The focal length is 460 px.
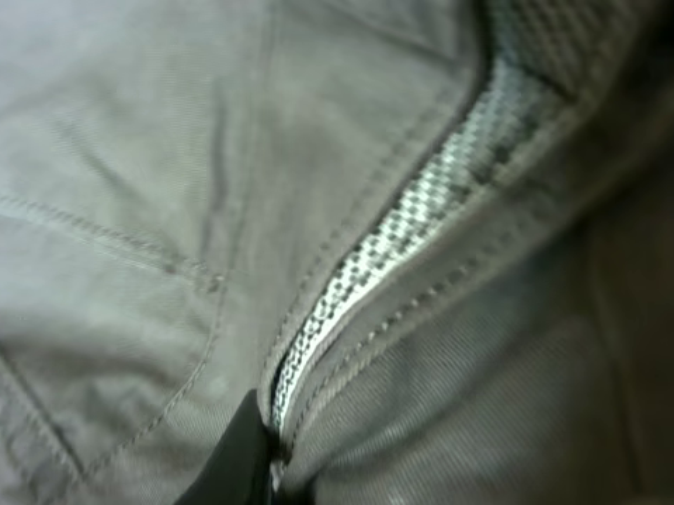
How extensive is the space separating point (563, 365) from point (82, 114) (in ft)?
0.531

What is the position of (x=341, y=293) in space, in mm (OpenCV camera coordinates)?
(1, 10, 112)

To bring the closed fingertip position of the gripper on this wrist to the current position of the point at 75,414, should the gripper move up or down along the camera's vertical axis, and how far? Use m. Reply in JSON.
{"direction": "down", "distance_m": 0.023}

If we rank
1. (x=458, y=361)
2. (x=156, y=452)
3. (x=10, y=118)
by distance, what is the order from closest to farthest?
(x=458, y=361)
(x=156, y=452)
(x=10, y=118)

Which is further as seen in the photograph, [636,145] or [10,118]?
[10,118]

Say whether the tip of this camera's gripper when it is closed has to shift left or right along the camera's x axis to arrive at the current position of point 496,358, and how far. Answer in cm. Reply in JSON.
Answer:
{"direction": "right", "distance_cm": 4.6}

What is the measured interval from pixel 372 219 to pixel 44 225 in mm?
123

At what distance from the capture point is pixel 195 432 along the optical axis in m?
0.133

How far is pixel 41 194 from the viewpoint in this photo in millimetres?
157

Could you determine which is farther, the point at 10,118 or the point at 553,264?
the point at 10,118

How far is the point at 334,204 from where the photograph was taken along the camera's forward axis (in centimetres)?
11.7

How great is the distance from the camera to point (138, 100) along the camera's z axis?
0.139 metres

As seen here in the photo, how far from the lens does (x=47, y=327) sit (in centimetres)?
15.7

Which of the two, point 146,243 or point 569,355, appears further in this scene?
point 146,243

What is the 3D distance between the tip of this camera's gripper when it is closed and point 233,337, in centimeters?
4.0

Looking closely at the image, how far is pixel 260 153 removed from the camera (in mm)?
124

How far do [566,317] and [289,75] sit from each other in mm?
91

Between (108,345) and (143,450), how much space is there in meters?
0.036

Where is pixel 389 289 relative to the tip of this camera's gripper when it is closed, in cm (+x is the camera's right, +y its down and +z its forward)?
(2.2, -2.6, 1.6)

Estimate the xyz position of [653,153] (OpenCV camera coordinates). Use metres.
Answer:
(0.076, -0.024, 0.117)

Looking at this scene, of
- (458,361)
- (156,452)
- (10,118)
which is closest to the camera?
(458,361)

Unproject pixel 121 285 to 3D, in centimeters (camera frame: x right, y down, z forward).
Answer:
(-7.1, 1.1, 14.4)

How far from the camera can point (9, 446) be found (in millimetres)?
161

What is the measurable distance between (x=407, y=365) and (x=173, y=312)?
2.90 inches

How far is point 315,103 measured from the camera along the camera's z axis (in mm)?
119

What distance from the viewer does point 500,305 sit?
0.111m

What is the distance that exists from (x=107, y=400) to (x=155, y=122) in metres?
0.094
